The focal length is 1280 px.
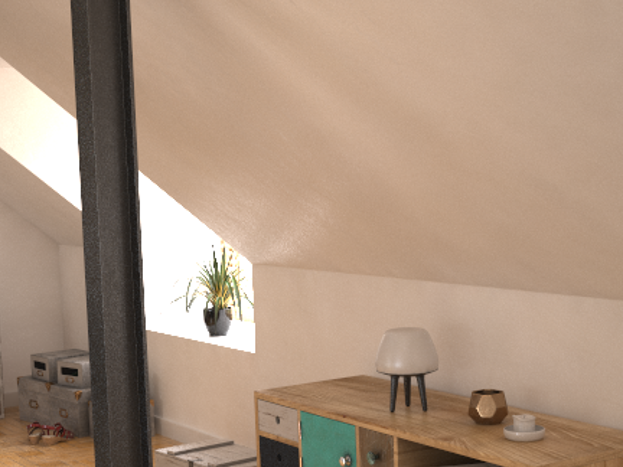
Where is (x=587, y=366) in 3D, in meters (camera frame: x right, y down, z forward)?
(0.98, 0.48, 4.54)

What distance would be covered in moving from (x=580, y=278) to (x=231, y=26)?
1.47 meters

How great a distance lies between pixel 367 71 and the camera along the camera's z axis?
3924 millimetres

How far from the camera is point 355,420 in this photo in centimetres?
476

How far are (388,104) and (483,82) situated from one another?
0.51m

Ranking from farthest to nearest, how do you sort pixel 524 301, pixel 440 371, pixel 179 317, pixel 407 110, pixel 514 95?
pixel 179 317, pixel 440 371, pixel 524 301, pixel 407 110, pixel 514 95

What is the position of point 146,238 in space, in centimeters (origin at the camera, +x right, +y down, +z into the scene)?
(-101, 3, 783)

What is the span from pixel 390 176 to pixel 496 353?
901 mm

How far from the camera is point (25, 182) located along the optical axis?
25.4 ft

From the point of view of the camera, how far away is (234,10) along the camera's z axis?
13.3 ft

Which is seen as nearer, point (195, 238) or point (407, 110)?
point (407, 110)

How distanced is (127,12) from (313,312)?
2.51 metres

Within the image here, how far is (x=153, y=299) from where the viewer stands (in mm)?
7868

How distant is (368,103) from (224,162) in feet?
4.61

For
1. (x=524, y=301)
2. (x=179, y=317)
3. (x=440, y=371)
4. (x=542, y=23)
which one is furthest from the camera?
(x=179, y=317)

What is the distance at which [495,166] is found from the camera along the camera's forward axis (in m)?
4.01

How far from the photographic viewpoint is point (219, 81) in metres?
4.65

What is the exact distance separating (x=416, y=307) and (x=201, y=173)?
1.15 metres

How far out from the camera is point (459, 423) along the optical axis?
4.60 m

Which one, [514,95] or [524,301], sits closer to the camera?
[514,95]

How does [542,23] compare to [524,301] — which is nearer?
[542,23]

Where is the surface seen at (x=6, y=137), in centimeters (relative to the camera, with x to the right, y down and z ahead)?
(-175, -55, 735)

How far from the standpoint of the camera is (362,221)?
5101 mm
